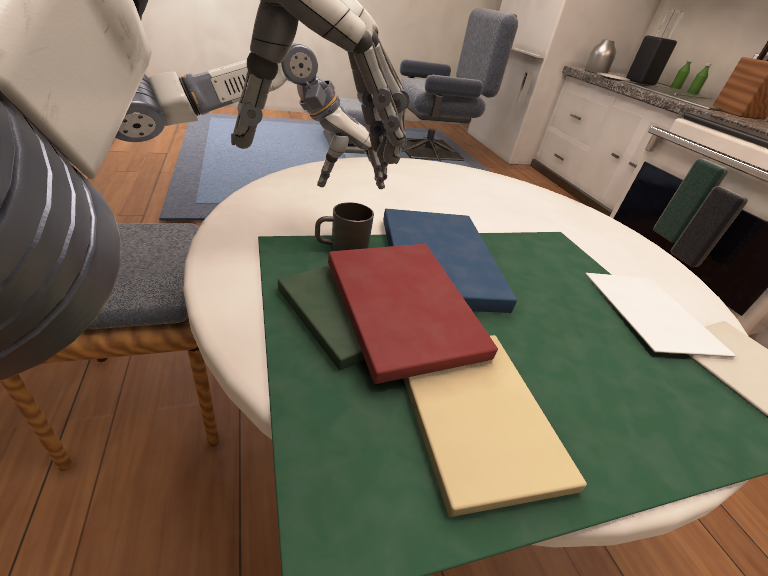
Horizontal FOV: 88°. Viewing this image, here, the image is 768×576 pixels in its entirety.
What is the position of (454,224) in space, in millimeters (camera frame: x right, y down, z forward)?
(170, -153, 959)

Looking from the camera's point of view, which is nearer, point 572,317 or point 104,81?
point 104,81

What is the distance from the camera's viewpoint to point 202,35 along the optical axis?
12.432ft

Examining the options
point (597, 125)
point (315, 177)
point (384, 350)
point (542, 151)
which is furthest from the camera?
point (542, 151)

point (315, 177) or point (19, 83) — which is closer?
point (19, 83)

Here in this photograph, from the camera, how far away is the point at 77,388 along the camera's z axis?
136.5 cm

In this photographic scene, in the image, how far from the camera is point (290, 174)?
1.151 meters

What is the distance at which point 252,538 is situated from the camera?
108.5 cm

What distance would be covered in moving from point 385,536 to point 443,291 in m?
0.384

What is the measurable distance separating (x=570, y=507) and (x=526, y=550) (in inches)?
34.23

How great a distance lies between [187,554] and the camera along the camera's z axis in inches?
40.73

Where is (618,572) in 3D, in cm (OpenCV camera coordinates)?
(67.9, 82.4, 115.1)

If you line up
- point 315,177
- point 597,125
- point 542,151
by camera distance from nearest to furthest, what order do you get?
point 315,177 → point 597,125 → point 542,151

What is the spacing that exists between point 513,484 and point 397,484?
0.137 meters

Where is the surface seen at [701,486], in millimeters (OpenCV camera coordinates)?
(422, 264, 528)

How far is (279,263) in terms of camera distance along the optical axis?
2.586 ft

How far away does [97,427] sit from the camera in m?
1.267

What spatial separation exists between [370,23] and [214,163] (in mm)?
3045

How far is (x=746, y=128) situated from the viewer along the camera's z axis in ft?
7.444

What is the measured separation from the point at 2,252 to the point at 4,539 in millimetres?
1419

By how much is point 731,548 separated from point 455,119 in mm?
3316

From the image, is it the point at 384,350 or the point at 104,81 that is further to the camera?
the point at 384,350

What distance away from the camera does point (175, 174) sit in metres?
2.719
